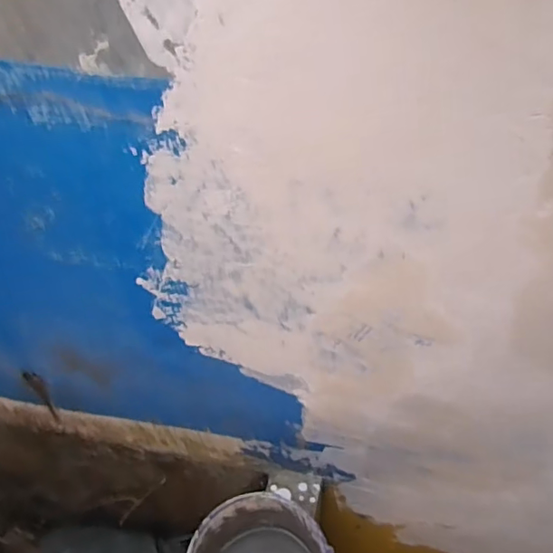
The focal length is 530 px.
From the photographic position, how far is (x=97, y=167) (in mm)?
547

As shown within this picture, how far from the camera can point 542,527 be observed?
869mm

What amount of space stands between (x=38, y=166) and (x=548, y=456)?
0.746 meters

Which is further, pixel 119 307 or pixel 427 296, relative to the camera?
pixel 119 307

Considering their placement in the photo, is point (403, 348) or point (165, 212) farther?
point (403, 348)

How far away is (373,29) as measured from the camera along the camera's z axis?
1.285 ft

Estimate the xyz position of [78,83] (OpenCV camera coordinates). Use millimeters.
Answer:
(-172, -166, 483)

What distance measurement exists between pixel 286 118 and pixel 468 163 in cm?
15.6

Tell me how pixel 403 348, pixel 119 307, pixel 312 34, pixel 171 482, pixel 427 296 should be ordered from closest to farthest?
pixel 312 34
pixel 427 296
pixel 403 348
pixel 119 307
pixel 171 482

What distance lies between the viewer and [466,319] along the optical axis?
565mm

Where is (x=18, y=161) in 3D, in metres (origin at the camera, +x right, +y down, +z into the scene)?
(-0.268, -0.117, 0.573)

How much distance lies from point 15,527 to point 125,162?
49.61 inches

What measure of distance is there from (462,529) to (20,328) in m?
0.819

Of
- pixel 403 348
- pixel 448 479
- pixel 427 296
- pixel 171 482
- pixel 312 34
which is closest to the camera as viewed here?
pixel 312 34

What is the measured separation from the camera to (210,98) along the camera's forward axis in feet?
1.507

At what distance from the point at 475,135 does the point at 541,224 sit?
0.107 meters

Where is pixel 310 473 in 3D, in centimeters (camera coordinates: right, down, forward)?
(6.3, 35.6, 92.7)

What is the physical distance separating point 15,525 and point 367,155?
1.434 meters

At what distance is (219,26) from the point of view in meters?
0.414

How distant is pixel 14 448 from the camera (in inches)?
46.46

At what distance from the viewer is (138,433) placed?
0.972 metres

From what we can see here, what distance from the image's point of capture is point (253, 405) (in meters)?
0.801

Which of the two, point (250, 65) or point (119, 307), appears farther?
point (119, 307)
